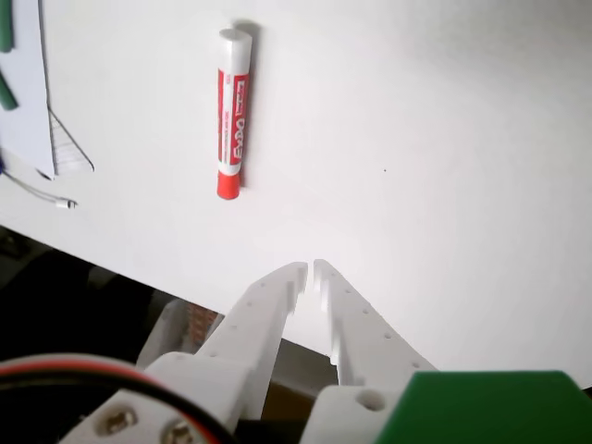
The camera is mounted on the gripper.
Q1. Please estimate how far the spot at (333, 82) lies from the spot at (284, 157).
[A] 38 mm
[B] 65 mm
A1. [B] 65 mm

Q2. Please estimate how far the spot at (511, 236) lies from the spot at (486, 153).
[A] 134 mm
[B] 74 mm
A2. [B] 74 mm

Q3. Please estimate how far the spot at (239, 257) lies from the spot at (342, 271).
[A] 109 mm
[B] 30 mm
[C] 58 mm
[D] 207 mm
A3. [A] 109 mm

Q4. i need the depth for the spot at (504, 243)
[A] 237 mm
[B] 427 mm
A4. [A] 237 mm

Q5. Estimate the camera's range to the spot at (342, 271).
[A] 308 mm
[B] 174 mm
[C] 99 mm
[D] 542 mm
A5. [A] 308 mm

